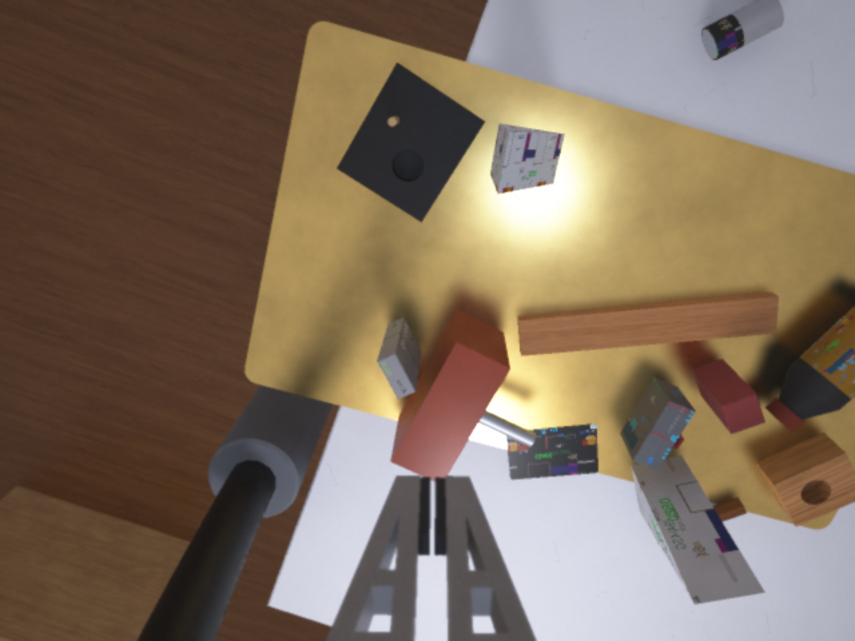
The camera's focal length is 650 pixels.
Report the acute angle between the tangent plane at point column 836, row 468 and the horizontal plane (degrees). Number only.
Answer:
0
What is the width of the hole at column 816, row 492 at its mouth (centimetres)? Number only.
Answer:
3
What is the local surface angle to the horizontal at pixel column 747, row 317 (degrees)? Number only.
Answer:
0
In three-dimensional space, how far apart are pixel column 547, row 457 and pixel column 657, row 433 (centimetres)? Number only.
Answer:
11
